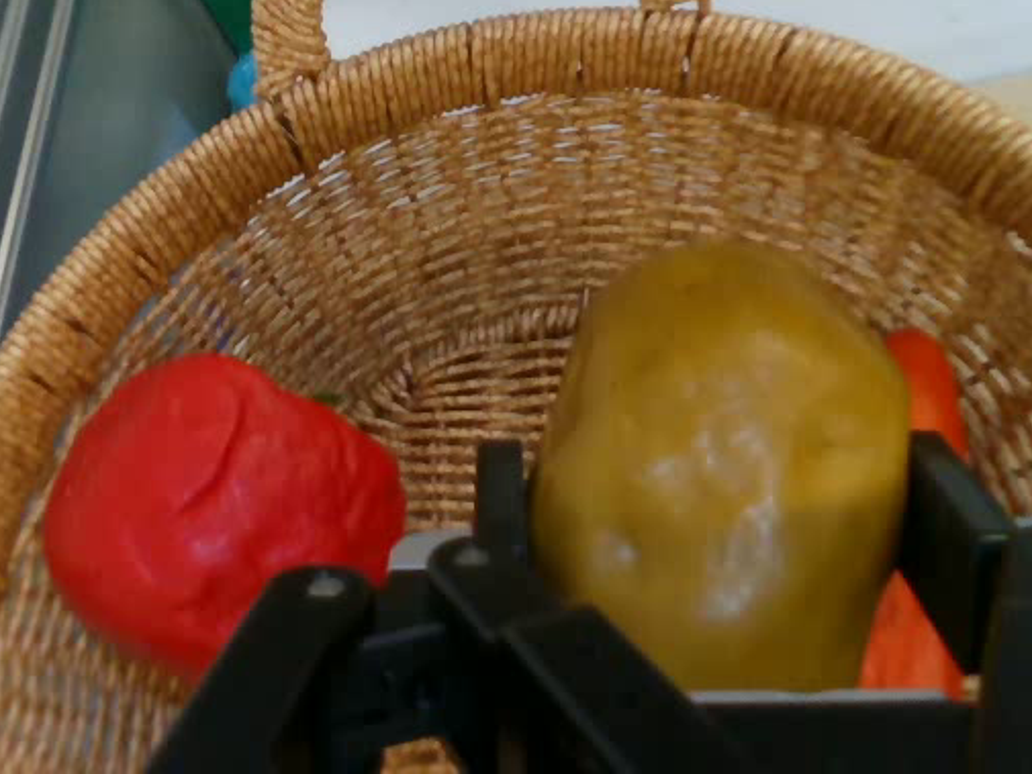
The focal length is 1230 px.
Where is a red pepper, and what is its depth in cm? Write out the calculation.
Location: (215, 509)
Opposite edges: (147, 661), (289, 392)
Span in pixels = √((289 - 147)² + (661 - 392)²) = 304 px
True span ≈ 6.1 cm
Depth = focal length × true span / span in pixels = 1230 × 6.1 / 304 = 24.7 cm
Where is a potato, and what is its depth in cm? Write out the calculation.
Location: (724, 456)
Opposite edges: (544, 438), (903, 497)
Span in pixels = √((903 - 544)² + (497 - 438)²) = 364 px
True span ≈ 4.7 cm
Depth = focal length × true span / span in pixels = 1230 × 4.7 / 364 = 15.9 cm
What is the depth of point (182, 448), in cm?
25.5
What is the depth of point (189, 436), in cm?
25.6
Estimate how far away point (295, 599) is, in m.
0.128
